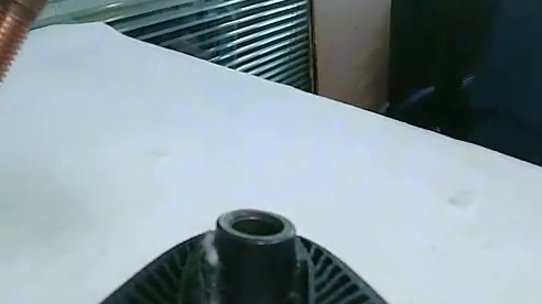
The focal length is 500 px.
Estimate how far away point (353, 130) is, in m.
0.49
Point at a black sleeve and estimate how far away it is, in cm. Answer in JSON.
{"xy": [249, 288], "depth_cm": 11.8}
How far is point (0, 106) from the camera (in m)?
0.52
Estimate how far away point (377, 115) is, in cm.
52.3
